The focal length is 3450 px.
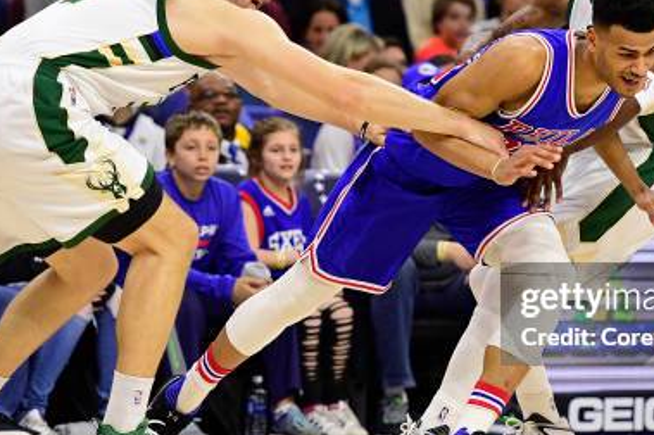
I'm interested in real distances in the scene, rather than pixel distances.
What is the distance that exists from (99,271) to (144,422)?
603 mm

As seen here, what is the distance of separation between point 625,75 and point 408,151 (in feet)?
3.68

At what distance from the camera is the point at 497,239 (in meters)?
11.6

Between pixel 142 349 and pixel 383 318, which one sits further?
pixel 383 318

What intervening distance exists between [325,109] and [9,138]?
100cm

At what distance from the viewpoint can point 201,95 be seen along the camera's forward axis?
57.2 feet

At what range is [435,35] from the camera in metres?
21.3

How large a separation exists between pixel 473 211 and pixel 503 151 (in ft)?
3.70

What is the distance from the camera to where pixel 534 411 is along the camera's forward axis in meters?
12.8

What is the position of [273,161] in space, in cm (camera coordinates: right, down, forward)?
(-25, -26, 1599)

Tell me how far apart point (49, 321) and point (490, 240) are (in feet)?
4.98

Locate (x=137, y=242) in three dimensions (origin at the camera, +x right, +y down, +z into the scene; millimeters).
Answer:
(-621, 82, 11299)

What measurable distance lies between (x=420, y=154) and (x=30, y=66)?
4.53 feet

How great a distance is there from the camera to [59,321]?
38.6ft

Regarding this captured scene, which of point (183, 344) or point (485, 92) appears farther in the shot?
point (183, 344)

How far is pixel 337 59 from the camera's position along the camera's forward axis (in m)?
18.6

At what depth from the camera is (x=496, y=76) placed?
11.0 meters

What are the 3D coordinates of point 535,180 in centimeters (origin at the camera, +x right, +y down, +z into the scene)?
(70, -13, 1160)

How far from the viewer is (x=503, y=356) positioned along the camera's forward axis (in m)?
11.3

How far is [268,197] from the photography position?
16245 mm

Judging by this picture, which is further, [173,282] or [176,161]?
[176,161]
